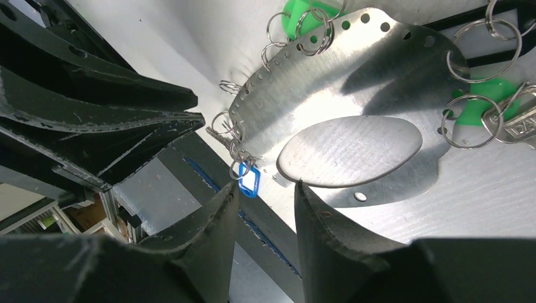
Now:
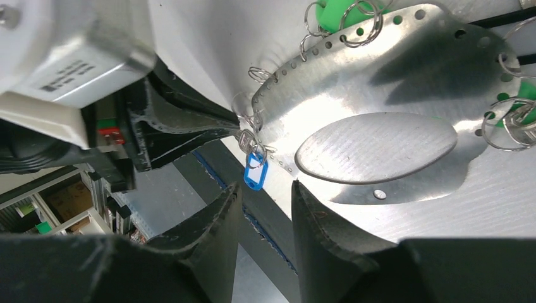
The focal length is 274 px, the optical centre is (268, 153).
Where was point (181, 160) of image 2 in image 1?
[179, 170]
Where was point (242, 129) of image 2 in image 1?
[228, 138]
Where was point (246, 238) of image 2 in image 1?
[246, 242]
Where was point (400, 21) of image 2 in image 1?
[348, 26]
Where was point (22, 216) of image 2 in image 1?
[44, 228]
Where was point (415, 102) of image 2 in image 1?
[379, 105]
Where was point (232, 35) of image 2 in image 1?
[203, 49]
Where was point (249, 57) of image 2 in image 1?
[221, 70]
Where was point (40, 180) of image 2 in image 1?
hidden
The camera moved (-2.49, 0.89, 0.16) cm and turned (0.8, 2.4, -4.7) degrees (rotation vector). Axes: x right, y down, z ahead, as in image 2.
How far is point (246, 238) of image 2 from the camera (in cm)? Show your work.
Same point in image 1: (246, 242)
Lens distortion: small
Corrected for the turn = (246, 242) rotated by (-0.8, -2.4, 4.7) degrees = (227, 244)
Shift in x = 227 − 246 = -19 px
Pixels from centre = 227 − 268 = -41 px
Depth = (focal length × move right − pixels from centre × move ahead) ÷ shift = (274 × (-2.49) − (-41) × 0.16) ÷ (-19) = (-682.26 − (-6.56)) ÷ (-19) = -675.7 ÷ (-19) = 35.6 cm
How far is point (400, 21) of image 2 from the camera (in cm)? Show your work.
Same point in image 1: (348, 26)
Lens distortion: small
Corrected for the turn = (348, 26) rotated by (-0.8, -2.4, 4.7) degrees = (345, 38)
Shift in x = 345 − 400 = -55 px
Pixels from centre = 345 − 268 = 77 px
Depth = (focal length × move right − pixels from centre × move ahead) ÷ shift = (274 × (-2.49) − 77 × 0.16) ÷ (-55) = (-682.26 − 12.32) ÷ (-55) = -694.58 ÷ (-55) = 12.6 cm
